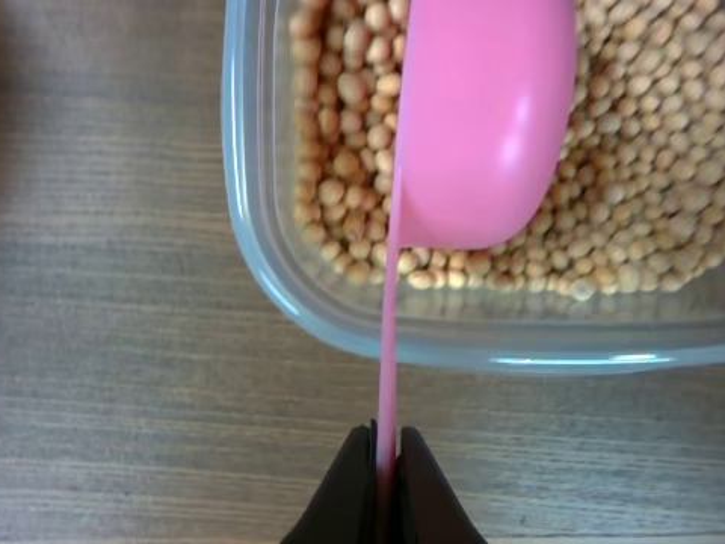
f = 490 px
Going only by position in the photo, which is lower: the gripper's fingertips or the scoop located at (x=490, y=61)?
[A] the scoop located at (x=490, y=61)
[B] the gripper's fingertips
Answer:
[B] the gripper's fingertips
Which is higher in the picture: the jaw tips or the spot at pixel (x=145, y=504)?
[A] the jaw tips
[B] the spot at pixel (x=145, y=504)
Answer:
[A] the jaw tips
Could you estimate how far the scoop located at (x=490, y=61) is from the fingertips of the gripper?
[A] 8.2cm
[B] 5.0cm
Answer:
[A] 8.2cm
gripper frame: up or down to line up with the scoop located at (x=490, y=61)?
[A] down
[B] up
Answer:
[B] up
